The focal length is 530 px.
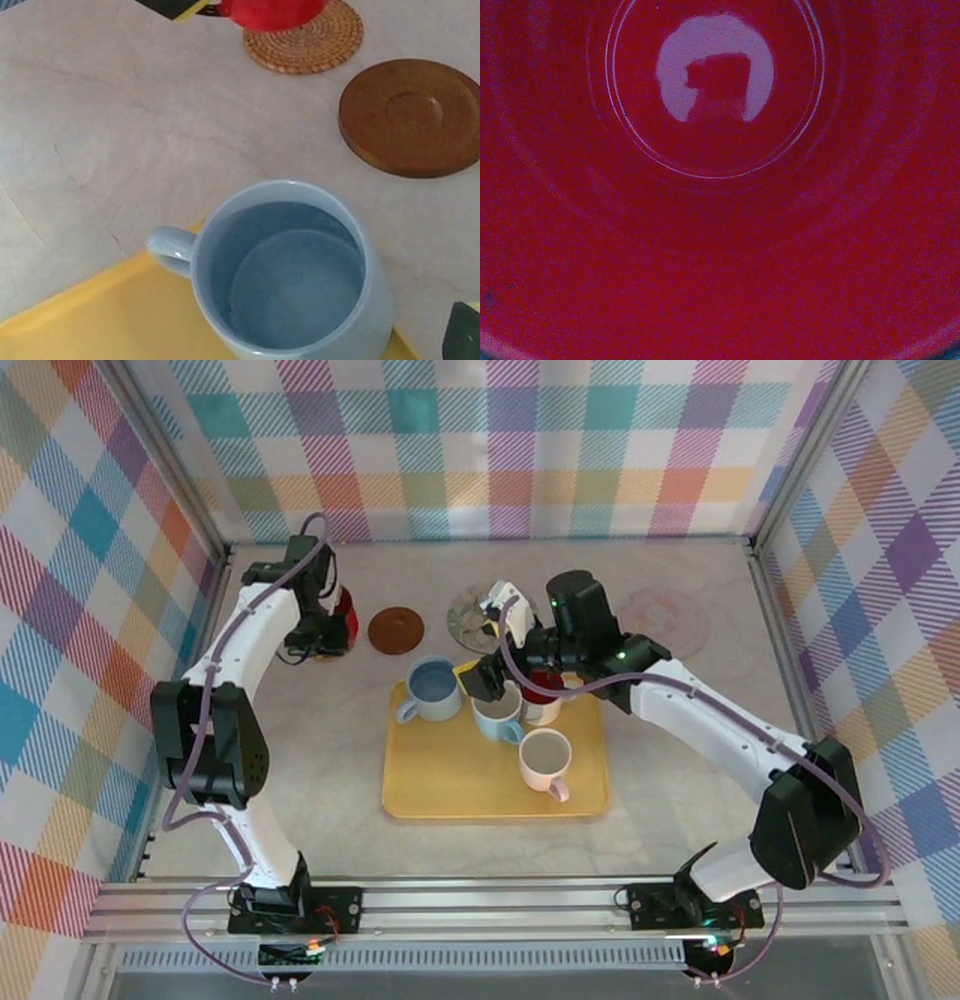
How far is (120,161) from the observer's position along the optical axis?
1.413 feet

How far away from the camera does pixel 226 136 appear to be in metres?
0.43

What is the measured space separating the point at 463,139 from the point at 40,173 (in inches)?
12.96

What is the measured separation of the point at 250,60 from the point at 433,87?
154 mm

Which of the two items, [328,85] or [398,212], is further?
[328,85]

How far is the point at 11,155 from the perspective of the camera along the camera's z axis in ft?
1.47

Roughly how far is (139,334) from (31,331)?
76mm

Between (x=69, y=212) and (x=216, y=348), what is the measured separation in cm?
15.8

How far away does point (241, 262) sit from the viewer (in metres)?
0.35

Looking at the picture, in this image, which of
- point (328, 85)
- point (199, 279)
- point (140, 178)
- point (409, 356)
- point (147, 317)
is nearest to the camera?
point (199, 279)

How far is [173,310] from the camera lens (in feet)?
1.17

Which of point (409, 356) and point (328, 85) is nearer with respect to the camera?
point (409, 356)

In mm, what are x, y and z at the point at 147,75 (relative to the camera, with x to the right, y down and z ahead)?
(-86, -98, 483)

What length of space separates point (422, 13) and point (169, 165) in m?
0.27

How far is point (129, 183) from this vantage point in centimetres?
41.8

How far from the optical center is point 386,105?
1.387ft

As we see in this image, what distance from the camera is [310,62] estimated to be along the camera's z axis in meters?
0.46

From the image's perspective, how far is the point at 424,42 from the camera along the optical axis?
0.47 metres

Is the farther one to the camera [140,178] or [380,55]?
[380,55]

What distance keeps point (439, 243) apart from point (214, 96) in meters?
0.21

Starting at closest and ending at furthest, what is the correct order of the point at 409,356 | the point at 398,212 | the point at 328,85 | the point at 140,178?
the point at 409,356 < the point at 398,212 < the point at 140,178 < the point at 328,85

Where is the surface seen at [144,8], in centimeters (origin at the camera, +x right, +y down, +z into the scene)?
(-9.9, -18.0, 53.7)

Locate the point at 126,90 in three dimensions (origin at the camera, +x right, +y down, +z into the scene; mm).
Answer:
(-105, -82, 475)
